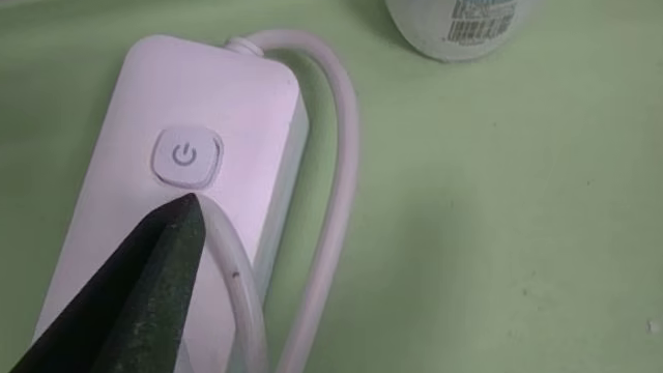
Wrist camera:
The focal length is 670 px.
Compute the depth of the white power strip located at (198, 103) in camera coordinates. A rough figure will do.

~185 mm

Point (292, 89) or point (36, 83), which one's closer?

point (292, 89)

